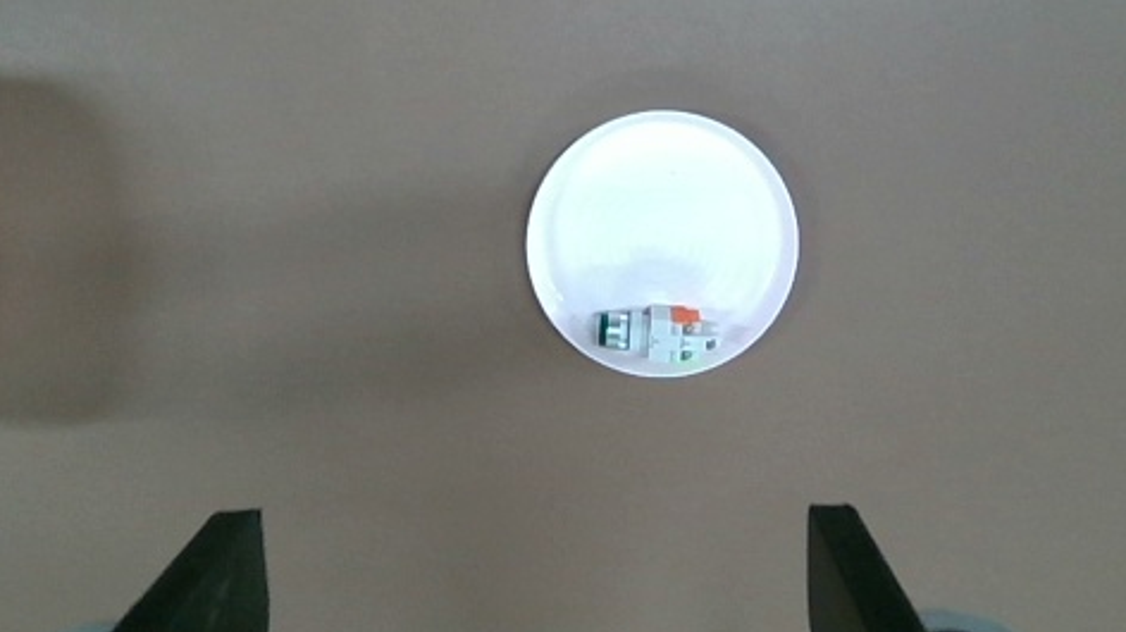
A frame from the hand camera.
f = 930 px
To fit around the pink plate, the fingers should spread 0.186 meters.
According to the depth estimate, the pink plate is 0.640 meters from the camera.
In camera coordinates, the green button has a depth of 0.621 meters.
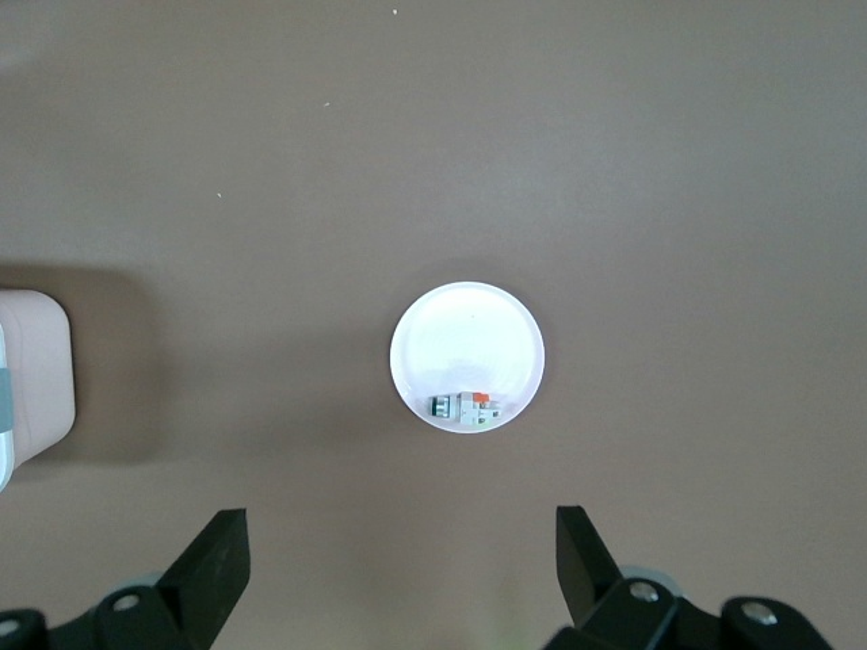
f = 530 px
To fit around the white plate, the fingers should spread 0.187 meters.
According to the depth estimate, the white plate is 0.640 meters from the camera.
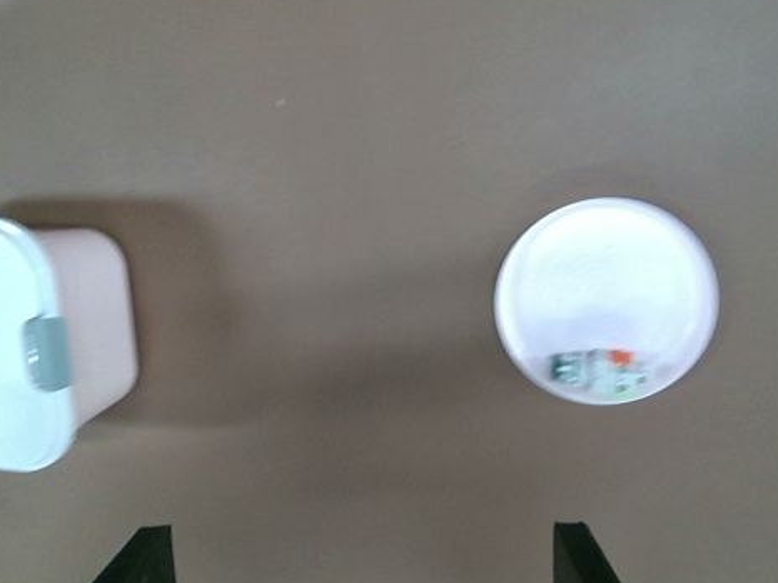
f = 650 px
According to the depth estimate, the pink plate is 0.580 meters from the camera.
